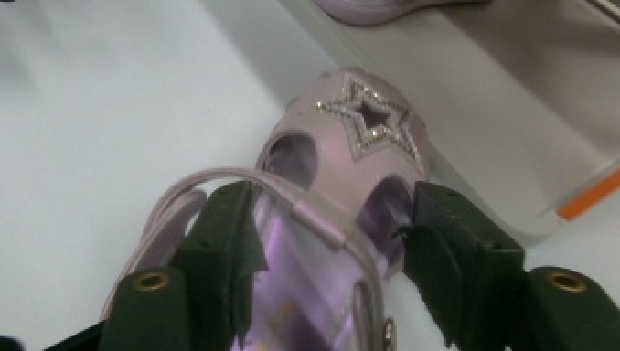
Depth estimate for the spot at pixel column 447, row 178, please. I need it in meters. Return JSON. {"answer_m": 0.200}
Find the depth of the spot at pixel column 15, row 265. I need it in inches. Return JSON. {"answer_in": 5.4}
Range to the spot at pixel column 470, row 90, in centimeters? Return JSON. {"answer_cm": 23.8}
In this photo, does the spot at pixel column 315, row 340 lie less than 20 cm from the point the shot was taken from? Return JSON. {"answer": true}
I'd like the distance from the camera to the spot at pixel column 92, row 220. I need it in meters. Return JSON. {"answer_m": 0.154}
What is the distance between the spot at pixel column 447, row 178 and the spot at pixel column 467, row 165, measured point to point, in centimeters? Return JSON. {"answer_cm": 1.2}
